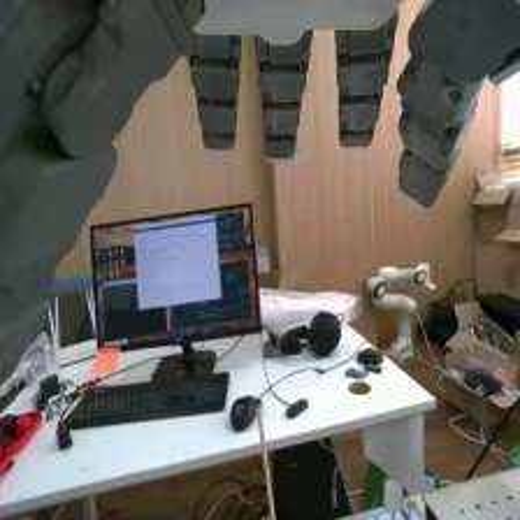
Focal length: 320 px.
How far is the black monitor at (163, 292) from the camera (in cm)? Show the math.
Physical span ~ 52.6 cm
Edges: (97, 298), (256, 285)
Span in pixels = sqrt((256 - 97)**2 + (298 - 285)**2) = 160 px
Distance from the camera = focal length * physical span / span in pixels = 320 * 52.6 / 160 = 105.2 cm
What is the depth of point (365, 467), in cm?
168.9
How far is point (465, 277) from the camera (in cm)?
301.4
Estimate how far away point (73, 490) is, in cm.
65.2
